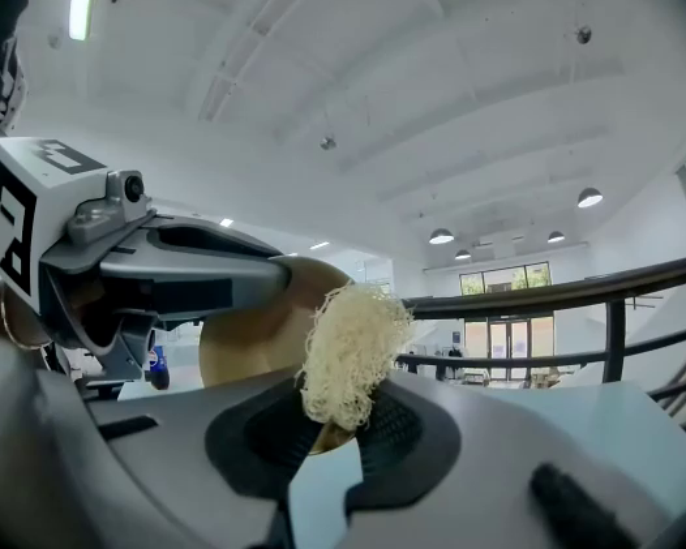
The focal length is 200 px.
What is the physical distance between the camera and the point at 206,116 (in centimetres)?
190.2

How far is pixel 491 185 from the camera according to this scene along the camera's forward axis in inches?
148.31

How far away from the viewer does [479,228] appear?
5.377 m

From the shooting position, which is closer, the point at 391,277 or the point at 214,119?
the point at 214,119

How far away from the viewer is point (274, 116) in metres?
2.336

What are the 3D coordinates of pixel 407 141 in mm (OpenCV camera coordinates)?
(1154, -2339, 3007)

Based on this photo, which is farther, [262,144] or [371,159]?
[371,159]

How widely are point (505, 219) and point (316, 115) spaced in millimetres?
5744

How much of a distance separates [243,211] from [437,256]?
621.1 centimetres

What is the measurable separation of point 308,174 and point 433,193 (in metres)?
2.964

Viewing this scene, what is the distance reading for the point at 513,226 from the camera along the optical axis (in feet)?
15.337

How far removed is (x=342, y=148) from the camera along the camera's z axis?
125.66 inches

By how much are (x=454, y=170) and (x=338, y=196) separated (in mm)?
2538

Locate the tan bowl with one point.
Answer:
(238, 333)

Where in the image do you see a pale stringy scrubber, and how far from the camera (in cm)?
(354, 338), 7.6 cm

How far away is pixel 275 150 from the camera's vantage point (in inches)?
113.98

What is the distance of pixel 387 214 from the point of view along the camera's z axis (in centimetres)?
519.2

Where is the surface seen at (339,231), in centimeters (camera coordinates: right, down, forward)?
(-6.9, -93.2, 421.9)
